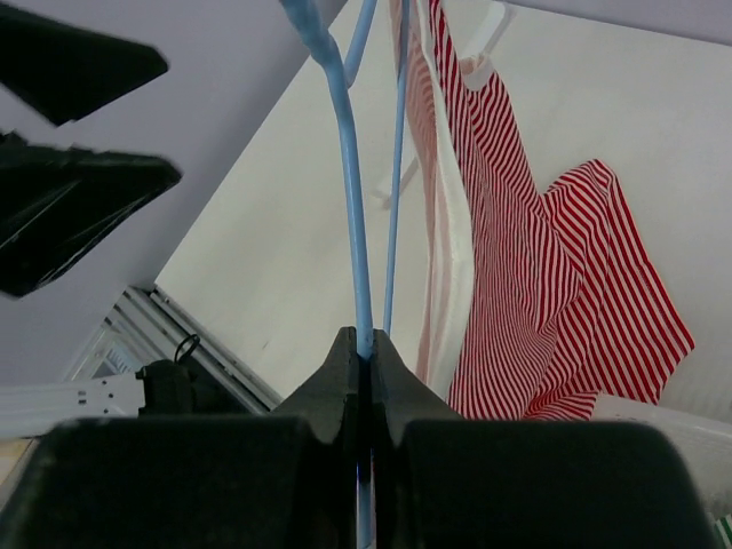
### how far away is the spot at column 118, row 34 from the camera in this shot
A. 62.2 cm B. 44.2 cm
A.

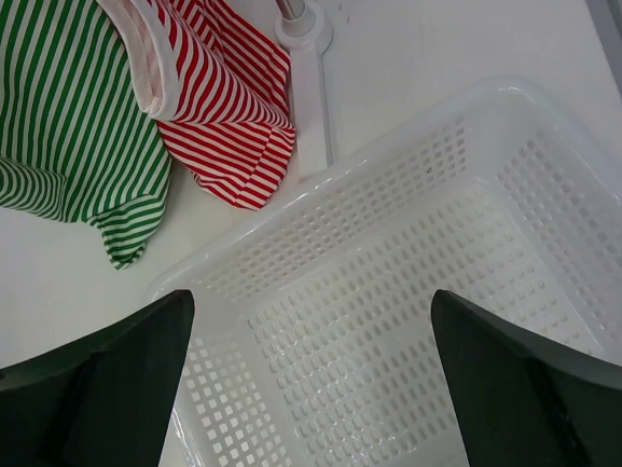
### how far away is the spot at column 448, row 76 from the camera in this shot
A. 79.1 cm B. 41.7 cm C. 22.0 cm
B.

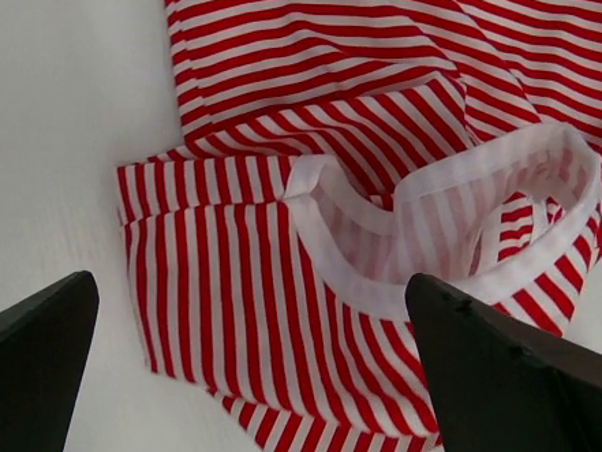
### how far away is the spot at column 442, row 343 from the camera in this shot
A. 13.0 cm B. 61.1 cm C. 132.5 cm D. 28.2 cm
A.

